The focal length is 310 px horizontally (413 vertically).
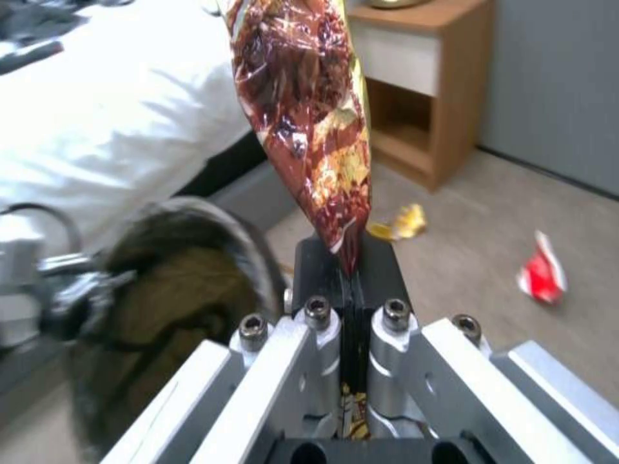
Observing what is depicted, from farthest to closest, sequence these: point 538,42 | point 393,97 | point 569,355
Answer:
point 393,97
point 538,42
point 569,355

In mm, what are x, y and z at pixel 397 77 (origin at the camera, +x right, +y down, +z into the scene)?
(307, -406, 1100)

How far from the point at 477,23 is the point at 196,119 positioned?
3.056 feet

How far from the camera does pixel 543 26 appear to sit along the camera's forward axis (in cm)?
99.6

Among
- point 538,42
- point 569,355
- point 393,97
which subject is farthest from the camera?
point 393,97

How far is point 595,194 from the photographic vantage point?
106.1 centimetres

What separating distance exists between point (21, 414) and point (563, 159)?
177.6cm

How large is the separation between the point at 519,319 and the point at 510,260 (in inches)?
7.05

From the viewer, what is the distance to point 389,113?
148.0 cm

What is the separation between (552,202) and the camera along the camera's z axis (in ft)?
3.486

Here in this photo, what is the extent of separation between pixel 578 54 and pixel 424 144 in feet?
1.682

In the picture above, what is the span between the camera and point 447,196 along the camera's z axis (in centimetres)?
115.5

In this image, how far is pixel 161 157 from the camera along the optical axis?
2.675 feet

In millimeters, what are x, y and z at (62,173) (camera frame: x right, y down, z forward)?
(-555, -97, 696)

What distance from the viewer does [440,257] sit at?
979mm

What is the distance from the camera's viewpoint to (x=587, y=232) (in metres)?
0.962

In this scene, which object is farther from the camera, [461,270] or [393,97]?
[393,97]

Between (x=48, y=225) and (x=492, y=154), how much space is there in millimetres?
1486

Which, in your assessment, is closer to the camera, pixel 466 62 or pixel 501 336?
pixel 501 336

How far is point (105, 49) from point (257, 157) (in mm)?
461

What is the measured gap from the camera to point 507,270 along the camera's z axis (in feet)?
2.992

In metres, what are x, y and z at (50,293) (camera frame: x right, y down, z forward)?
(-0.297, 0.054, 0.355)

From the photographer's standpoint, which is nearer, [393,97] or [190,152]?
[190,152]
